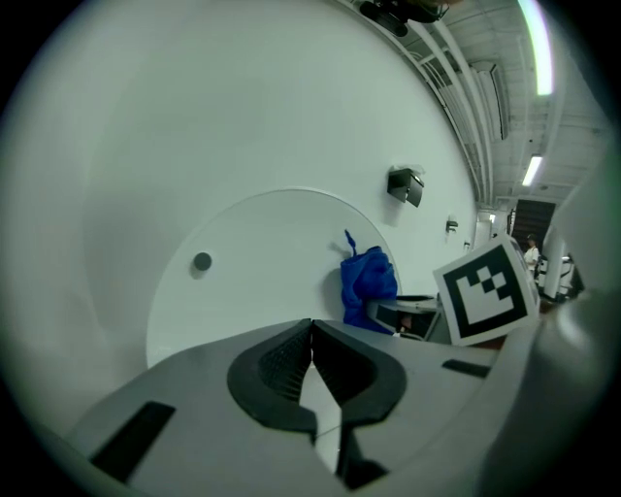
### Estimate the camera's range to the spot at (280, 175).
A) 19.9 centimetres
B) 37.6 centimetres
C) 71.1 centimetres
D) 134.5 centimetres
B

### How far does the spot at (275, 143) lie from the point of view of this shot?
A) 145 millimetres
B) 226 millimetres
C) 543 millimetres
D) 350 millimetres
D

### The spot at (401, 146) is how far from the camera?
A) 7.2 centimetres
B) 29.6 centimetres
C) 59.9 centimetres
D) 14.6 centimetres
C

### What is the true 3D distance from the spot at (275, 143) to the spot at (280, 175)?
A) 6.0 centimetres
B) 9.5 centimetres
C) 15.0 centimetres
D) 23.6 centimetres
B

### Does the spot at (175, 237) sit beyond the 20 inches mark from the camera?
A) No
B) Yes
A

